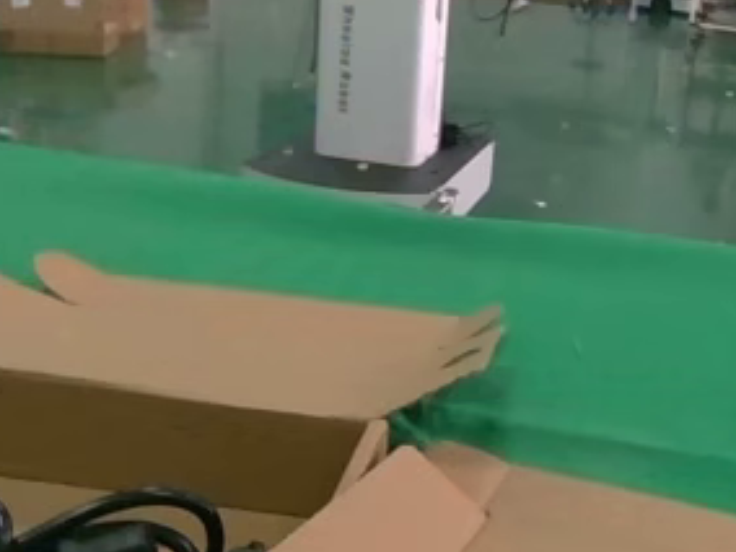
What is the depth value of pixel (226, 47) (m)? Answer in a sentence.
The distance from the camera to pixel (226, 47) is 5.243 m.
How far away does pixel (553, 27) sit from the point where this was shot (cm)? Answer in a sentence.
Looking through the camera, pixel (553, 27) is about 586.2 cm away.
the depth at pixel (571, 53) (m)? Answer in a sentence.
Pixel (571, 53) has a depth from the camera of 5.324 m.
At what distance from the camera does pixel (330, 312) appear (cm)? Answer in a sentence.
From the viewpoint of this photo, pixel (330, 312) is 66.4 cm away.
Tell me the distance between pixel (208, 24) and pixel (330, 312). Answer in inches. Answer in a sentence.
Between pixel (208, 24) and pixel (330, 312), the distance is 207.9 in.
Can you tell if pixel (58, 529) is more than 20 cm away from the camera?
Yes
